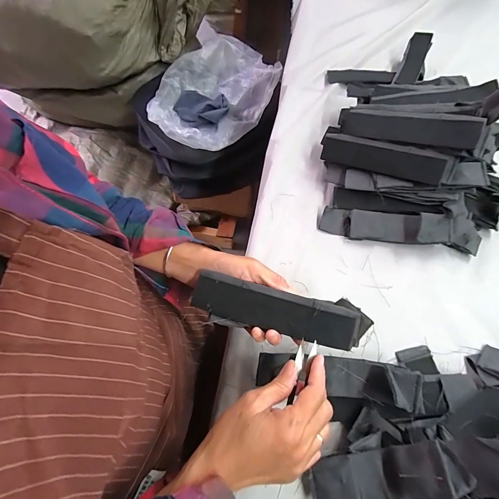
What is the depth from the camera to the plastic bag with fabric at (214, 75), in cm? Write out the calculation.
Edge pixels: (244, 43), (181, 144)
Actual span across the view ≈ 37.4 cm
Span in the image = √((244 - 181)² + (144 - 43)²) = 119 px
Focal length ≈ 300 px
Distance = focal length · actual span / span in the image = 300 · 37.4 / 119 = 94.3 cm
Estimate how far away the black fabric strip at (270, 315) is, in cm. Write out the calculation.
Edge pixels: (193, 288), (369, 328)
Actual span across the view ≈ 19.9 cm
Span in the image = √((369 - 193)² + (328 - 288)²) = 180 px
Distance = focal length · actual span / span in the image = 300 · 19.9 / 180 = 33.2 cm
